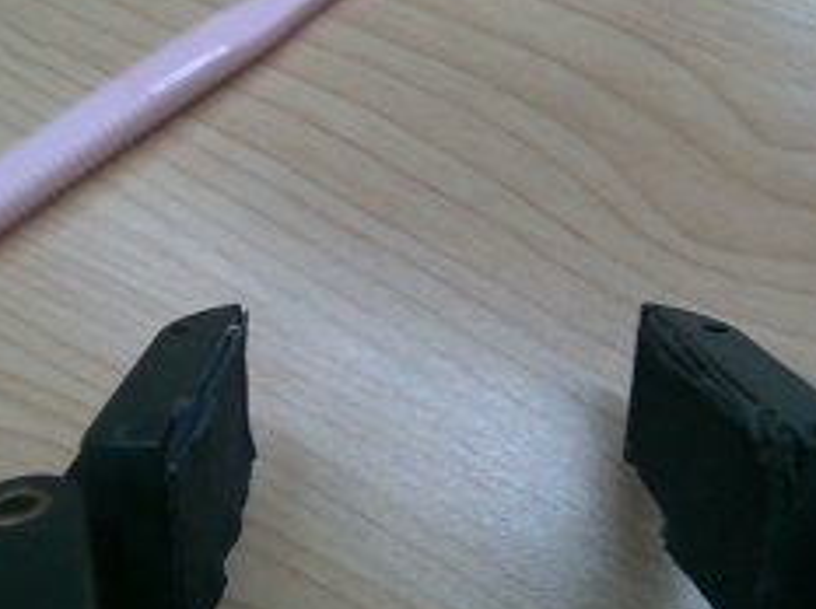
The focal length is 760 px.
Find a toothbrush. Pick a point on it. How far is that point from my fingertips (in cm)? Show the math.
Where the fingertips would meet: pixel (433, 376), depth ≈ 11.2 cm
Toothbrush: pixel (68, 145), depth ≈ 14.5 cm
Forward = object depth − fingertip depth = 14.5 − 11.2 = 3.3 cm
Right of the fingertips ≈ -6.7 cm
Down from the fingertips ≈ -4.2 cm
Straight-line distance = √(forward² + right² + down²) = √(3.3² + (-6.7)² + (-4.2)²) = 8.6 cm
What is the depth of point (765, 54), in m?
0.14
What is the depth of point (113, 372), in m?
0.13
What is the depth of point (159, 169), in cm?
14.4
